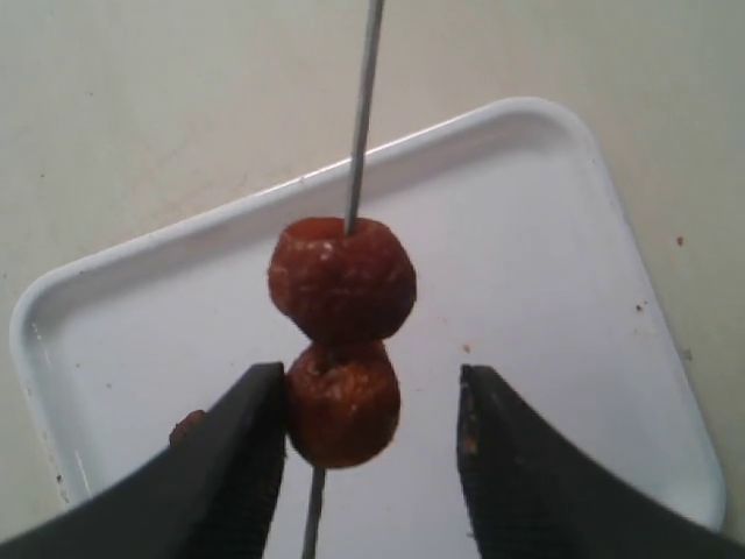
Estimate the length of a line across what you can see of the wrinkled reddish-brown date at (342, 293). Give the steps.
True size ≈ 2.3 cm
Edges: (342, 220), (342, 342)
Apparent size = 342 − 220 = 122 px
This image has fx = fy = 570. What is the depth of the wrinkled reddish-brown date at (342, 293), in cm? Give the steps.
Distance = focal length × true size ÷ apparent size = 570 × 2.3 ÷ 122 = 10.7 cm
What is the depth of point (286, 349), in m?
0.247
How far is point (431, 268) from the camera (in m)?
0.241
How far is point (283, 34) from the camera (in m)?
0.249
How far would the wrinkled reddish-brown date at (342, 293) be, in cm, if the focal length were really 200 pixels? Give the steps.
Distance = focal length × true size ÷ apparent size = 200 × 2.3 ÷ 122 = 3.8 cm
